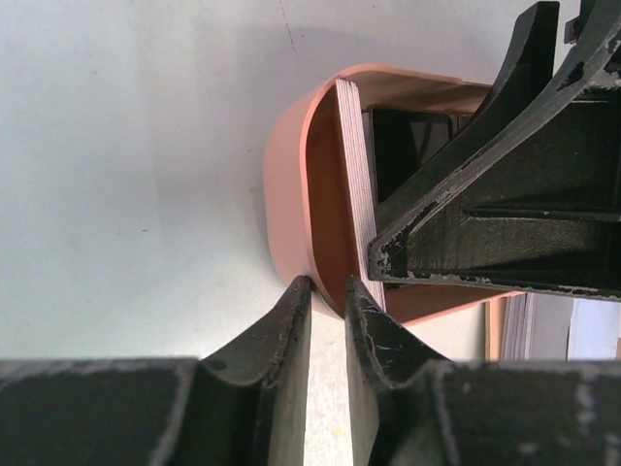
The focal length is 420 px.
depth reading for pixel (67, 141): 0.14 m
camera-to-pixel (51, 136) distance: 0.14 m
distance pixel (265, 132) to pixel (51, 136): 0.08 m
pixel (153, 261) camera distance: 0.16 m
